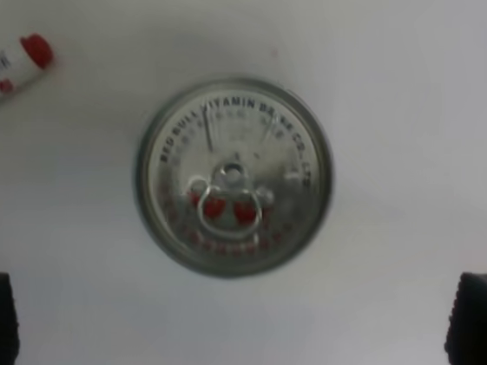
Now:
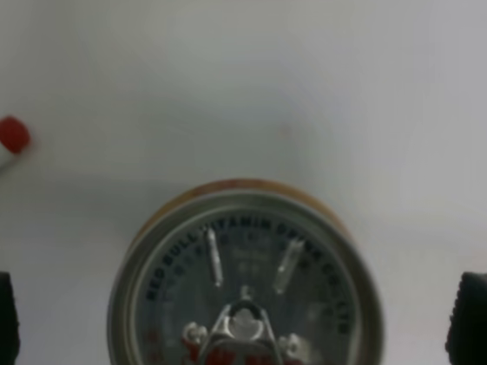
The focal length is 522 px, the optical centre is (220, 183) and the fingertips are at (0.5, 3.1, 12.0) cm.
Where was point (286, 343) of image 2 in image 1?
[263, 193]
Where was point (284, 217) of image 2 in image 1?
[264, 97]
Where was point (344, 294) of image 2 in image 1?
[308, 156]
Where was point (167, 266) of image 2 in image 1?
[176, 136]
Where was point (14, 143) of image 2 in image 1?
[40, 58]
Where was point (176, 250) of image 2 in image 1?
[182, 123]
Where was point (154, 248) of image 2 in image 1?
[166, 122]
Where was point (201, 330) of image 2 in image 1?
[201, 185]
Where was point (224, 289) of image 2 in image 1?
[218, 153]
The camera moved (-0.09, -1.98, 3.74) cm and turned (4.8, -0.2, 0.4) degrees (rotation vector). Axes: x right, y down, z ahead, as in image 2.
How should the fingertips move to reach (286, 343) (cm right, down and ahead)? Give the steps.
Same point in image 1: (263, 193)
Lens distortion: small
With the camera's turn undone = (263, 193) rotated by (-4.8, 0.2, -0.4) degrees = (265, 237)
Disparity in y = 237 − 343 = -106 px
Pixels from centre = 237 − 183 = 54 px
Depth = (focal length × move down − pixels from centre × move ahead) ÷ disparity = (522 × (-1.98) − 54 × 3.74) ÷ (-106) = (-1033.56 − 201.96) ÷ (-106) = -1235.52 ÷ (-106) = 11.7 cm
Right of the camera = (x − centre x) × depth ÷ focal length = (286 − 220) × 11.7 ÷ 522 = 1.5 cm
Down from the camera = (y − centre y) × depth ÷ focal length = (343 − 183) × 11.7 ÷ 522 = 3.6 cm
Offset = (right, down, depth) − fingertips = (1.5, 3.6, 11.7) − (0.5, 3.1, 12.0) = (1.0, 0.5, -0.3) cm
Would the fingertips close on that exact spot? yes
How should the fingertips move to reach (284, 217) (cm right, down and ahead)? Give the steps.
Same point in image 1: (264, 97)
Lens distortion: small
With the camera's turn undone = (264, 97) rotated by (-4.8, 0.2, -0.4) degrees = (265, 141)
Disparity in y = 141 − 217 = -76 px
Pixels from centre = 141 − 183 = -42 px
Depth = (focal length × move down − pixels from centre × move ahead) ÷ disparity = (522 × (-1.98) − (-42) × 3.74) ÷ (-76) = (-1033.56 − (-157.08)) ÷ (-76) = -876.48 ÷ (-76) = 11.5 cm
Right of the camera = (x − centre x) × depth ÷ focal length = (284 − 220) × 11.5 ÷ 522 = 1.4 cm
Down from the camera = (y − centre y) × depth ÷ focal length = (217 − 183) × 11.5 ÷ 522 = 0.7 cm
Offset = (right, down, depth) − fingertips = (1.4, 0.7, 11.5) − (0.5, 3.1, 12.0) = (0.9, -2.4, -0.5) cm
Would the fingertips close on that exact spot? no
